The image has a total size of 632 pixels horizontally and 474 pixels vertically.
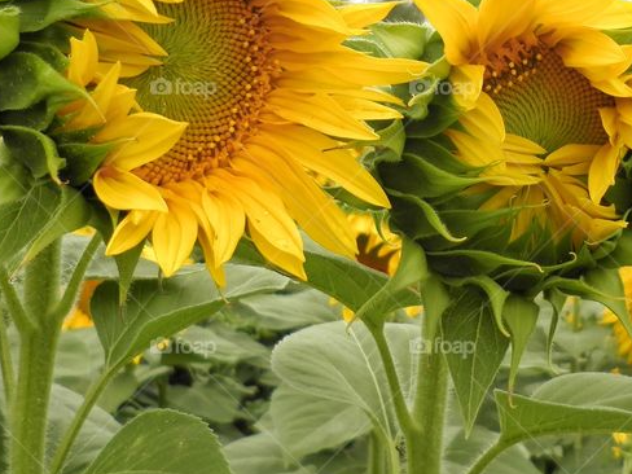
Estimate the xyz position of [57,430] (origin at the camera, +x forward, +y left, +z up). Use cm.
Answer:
(145, 34, -26)

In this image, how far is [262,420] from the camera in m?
2.29

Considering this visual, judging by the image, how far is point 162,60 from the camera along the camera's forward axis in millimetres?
1064

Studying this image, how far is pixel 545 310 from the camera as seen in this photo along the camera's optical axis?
2959mm

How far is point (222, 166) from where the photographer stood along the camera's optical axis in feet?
3.68

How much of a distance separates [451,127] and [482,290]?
0.17 m

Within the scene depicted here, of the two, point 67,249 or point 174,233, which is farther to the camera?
point 67,249

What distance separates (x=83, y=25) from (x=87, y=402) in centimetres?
47

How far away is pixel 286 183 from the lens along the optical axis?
1.13 metres

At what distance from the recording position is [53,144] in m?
0.95

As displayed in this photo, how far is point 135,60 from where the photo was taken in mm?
1022

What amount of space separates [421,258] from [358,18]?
0.26 metres

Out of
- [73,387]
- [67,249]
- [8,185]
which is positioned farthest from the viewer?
[73,387]

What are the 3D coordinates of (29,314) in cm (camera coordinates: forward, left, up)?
(120, 32, -8)

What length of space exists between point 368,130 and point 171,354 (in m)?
1.52

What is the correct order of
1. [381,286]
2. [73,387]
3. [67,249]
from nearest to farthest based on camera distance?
[381,286], [67,249], [73,387]

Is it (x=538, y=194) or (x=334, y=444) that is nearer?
(x=538, y=194)

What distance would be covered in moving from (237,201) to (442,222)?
0.21m

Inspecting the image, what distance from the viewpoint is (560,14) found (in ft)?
3.53

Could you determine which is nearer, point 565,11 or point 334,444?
point 565,11

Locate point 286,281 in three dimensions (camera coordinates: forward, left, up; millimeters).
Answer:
(1258, 34, -53)

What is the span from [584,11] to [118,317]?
2.21ft

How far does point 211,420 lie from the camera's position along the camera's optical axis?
98.9 inches
